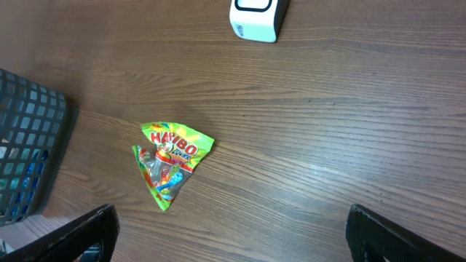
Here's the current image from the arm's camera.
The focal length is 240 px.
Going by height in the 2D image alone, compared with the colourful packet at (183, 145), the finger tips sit lower.
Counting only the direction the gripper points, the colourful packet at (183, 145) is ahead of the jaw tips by 316 mm.
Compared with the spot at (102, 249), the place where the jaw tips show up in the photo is higher.
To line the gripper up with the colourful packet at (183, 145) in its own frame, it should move 90 mm left and 139 mm down.
